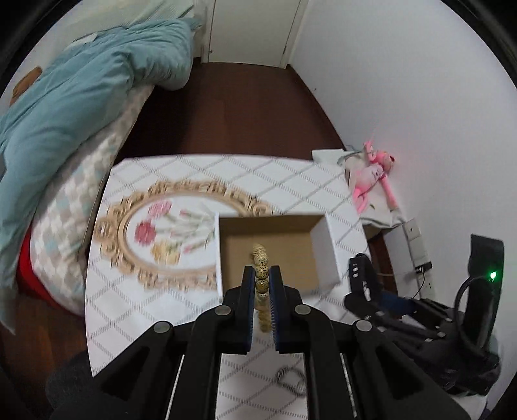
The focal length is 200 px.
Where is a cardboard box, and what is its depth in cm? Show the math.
Position in the image: (299, 244)
Opposite edges: (218, 256), (335, 253)
Apparent size = √((335 - 218)² + (256 - 253)²) = 117 px
Physical size ≈ 18.9 cm
Depth = focal length · physical size / apparent size = 200 · 18.9 / 117 = 32.3 cm
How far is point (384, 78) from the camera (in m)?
0.657
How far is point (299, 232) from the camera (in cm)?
36.9
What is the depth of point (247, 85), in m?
1.396
